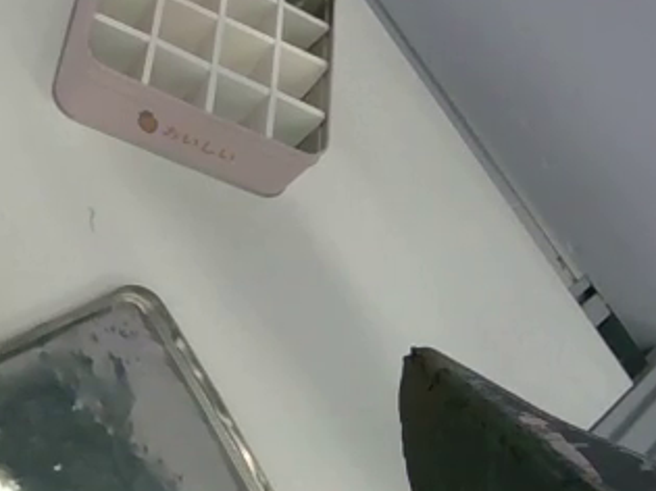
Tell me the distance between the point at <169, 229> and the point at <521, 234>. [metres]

approximately 0.338m

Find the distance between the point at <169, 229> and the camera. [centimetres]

approximately 58.5cm

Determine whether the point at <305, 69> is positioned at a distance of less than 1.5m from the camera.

yes

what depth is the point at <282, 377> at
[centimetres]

approximately 58.8cm

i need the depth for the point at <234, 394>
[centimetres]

approximately 56.0cm

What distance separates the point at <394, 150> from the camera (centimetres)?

approximately 75.3cm

